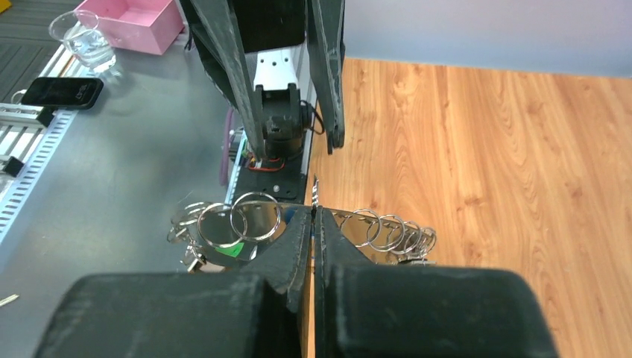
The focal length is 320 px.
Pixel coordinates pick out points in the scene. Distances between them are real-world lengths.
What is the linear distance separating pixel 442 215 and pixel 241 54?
18.63 inches

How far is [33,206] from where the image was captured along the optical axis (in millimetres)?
531

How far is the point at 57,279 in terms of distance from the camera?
0.47 meters

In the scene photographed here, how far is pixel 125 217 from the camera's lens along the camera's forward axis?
52.0 centimetres

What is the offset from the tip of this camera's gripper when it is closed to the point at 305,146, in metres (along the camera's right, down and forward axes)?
(-0.006, -0.073, 0.431)

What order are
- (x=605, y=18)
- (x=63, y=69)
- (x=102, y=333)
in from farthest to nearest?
(x=63, y=69) → (x=605, y=18) → (x=102, y=333)

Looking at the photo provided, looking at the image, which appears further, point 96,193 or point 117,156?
point 117,156

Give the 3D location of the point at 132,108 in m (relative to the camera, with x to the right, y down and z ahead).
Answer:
(-0.359, -0.136, 0.632)

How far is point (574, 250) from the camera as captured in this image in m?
0.49

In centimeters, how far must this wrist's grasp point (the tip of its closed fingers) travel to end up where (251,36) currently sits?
10.3

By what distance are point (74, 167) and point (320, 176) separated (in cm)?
44.2

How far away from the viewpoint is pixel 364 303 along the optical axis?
3.2cm

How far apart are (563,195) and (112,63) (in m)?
0.91

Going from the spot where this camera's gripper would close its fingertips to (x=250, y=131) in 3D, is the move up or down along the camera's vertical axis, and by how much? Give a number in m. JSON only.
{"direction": "up", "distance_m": 0.037}

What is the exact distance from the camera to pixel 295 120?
0.45 m

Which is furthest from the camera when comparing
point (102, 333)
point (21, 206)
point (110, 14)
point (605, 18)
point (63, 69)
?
point (110, 14)

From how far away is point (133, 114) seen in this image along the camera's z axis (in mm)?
624

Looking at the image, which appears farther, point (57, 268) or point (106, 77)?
point (106, 77)

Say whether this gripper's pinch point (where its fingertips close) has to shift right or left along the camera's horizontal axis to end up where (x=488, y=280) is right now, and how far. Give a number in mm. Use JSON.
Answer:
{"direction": "right", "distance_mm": 25}

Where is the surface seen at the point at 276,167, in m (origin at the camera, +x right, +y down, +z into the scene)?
(-0.063, -0.017, 0.556)

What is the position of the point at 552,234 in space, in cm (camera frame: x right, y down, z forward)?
(38.2, 9.1, 50.5)

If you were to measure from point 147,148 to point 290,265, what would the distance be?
23.24 inches

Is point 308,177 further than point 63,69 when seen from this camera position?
No

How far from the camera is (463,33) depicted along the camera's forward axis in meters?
0.67

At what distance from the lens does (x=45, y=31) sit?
80.86 inches

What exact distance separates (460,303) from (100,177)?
0.65m

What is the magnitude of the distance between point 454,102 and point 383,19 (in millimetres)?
229
